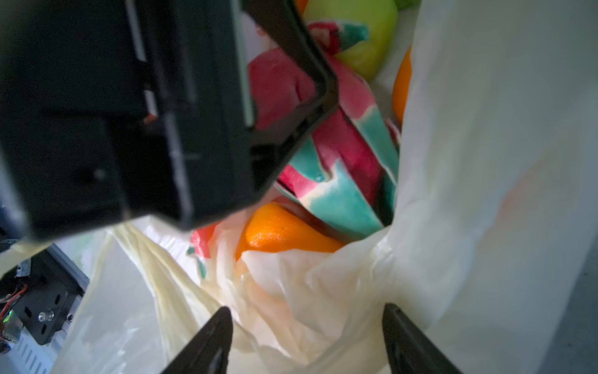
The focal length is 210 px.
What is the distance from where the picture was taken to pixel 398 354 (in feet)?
0.248

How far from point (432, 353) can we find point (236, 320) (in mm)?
101

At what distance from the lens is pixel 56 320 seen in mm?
227

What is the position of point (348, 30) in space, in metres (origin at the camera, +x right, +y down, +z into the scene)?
(0.025, -0.085, 0.115)

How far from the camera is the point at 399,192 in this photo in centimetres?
10.2

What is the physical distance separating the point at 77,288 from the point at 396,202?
34.6 centimetres

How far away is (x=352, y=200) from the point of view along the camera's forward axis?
10.4cm

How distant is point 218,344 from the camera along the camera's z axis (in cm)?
8.1

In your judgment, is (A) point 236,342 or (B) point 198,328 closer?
(A) point 236,342

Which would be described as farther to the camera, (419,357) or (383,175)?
(383,175)

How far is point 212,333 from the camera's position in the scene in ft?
0.255

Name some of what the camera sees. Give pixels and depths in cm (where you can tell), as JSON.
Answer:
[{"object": "orange", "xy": [277, 232]}, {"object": "dragon fruit", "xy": [349, 145], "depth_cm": 10.1}]

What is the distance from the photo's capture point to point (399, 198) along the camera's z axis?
0.102m

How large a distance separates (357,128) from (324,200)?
36mm

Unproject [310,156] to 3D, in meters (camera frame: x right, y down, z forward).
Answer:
(0.004, -0.017, 0.101)

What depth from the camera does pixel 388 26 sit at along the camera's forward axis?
0.124 m

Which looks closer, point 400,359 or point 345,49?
point 400,359

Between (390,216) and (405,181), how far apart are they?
19 millimetres
